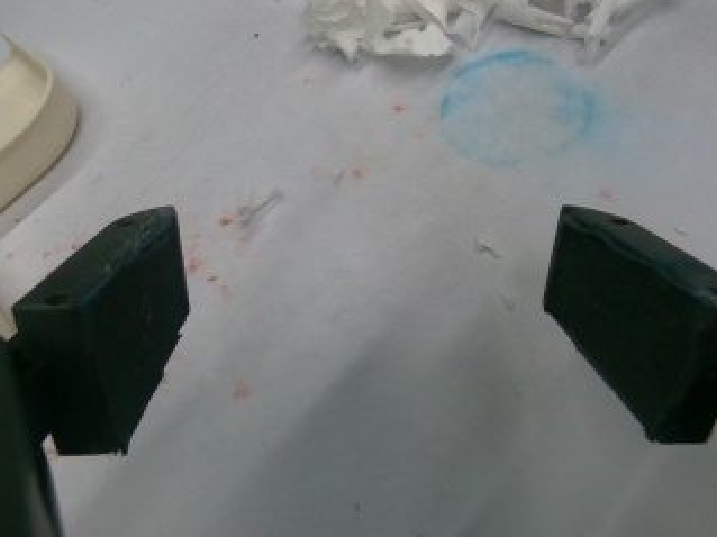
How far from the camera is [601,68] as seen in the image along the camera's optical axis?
15.2 cm

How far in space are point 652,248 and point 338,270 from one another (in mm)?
79

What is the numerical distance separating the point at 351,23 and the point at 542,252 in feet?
0.403

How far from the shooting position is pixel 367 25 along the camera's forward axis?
18.2cm

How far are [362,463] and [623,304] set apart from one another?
2.58 inches

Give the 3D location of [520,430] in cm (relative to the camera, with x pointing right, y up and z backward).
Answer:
(3.6, -3.6, -10.9)

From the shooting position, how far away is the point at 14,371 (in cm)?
6.2

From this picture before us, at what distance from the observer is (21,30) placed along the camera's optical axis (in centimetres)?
26.4

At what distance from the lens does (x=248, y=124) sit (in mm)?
178

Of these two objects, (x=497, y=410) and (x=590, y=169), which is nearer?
(x=497, y=410)

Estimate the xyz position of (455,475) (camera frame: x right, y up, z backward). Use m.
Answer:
(0.021, -0.045, -0.107)

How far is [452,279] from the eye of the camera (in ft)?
0.425

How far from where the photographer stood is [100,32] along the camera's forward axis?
0.241 meters

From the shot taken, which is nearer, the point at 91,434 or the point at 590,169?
the point at 91,434

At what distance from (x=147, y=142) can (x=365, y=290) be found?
115mm

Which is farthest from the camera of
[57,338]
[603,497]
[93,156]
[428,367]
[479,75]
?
[93,156]

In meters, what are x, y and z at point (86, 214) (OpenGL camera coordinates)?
(-0.101, 0.020, -0.175)

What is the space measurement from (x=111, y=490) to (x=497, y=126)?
0.489 ft

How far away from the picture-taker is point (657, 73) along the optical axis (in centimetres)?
14.6

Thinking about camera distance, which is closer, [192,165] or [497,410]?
[497,410]

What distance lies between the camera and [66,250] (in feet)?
0.553

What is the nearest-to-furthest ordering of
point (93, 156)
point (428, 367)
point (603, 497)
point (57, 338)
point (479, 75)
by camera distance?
point (57, 338) < point (603, 497) < point (428, 367) < point (479, 75) < point (93, 156)

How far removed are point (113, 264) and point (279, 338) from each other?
0.207ft
